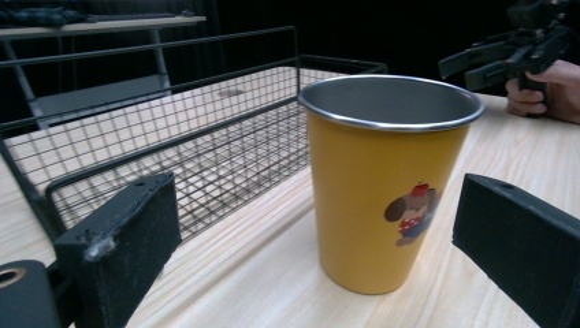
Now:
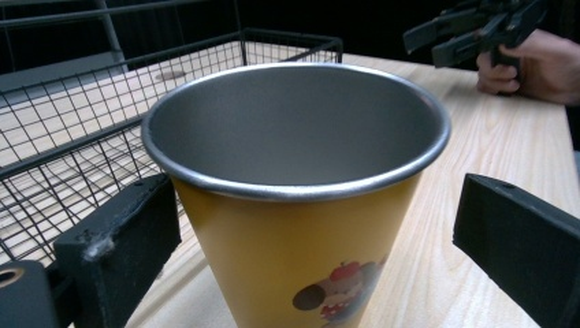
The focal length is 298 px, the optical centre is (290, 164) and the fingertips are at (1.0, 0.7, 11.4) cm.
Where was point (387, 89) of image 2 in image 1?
[437, 91]
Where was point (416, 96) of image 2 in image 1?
[459, 93]
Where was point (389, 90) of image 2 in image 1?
[438, 92]
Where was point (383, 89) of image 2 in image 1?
[434, 92]
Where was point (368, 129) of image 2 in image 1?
[424, 119]
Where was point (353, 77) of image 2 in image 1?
[413, 84]
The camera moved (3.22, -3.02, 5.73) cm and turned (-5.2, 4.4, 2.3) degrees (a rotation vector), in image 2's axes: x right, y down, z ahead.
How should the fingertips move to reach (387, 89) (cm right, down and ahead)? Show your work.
Same point in image 1: (437, 91)
Lens distortion: small
Corrected for the turn = (437, 91) rotated by (5.2, -4.4, -2.3) degrees = (410, 59)
Parallax in y = 59 - 89 = -30 px
Pixels from centre = 59 - 164 = -105 px
Depth = (focal length × move down - pixels from centre × move ahead) / parallax = (298 × (-3.02) - (-105) × 5.73) / (-30) = (-899.96 - (-601.65)) / (-30) = -298.31 / (-30) = 9.9 cm
Right of the camera = (x - centre x) × depth / focal length = (387 - 290) × 9.9 / 298 = 3.2 cm
Down from the camera = (y - centre y) × depth / focal length = (89 - 164) × 9.9 / 298 = -2.5 cm
From the fingertips = (right, down, depth) - fingertips = (3.2, -2.5, 9.9) - (1.0, 0.7, 11.4) = (2.2, -3.2, -1.5) cm
Would closing now pinch that exact spot? no
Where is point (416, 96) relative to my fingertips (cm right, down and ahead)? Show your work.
Same point in image 1: (459, 93)
Lens distortion: small
Corrected for the turn = (459, 93) rotated by (5.2, -4.4, -2.3) degrees = (431, 61)
Parallax in y = 61 - 96 = -35 px
Pixels from centre = 61 - 164 = -103 px
Depth = (focal length × move down - pixels from centre × move ahead) / parallax = (298 × (-3.02) - (-103) × 5.73) / (-35) = (-899.96 - (-590.19)) / (-35) = -309.77 / (-35) = 8.9 cm
Right of the camera = (x - centre x) × depth / focal length = (416 - 290) × 8.9 / 298 = 3.8 cm
Down from the camera = (y - centre y) × depth / focal length = (96 - 164) × 8.9 / 298 = -2.0 cm
From the fingertips = (right, down, depth) - fingertips = (3.8, -2.0, 8.9) - (1.0, 0.7, 11.4) = (2.8, -2.7, -2.5) cm
Would closing now pinch that exact spot? no
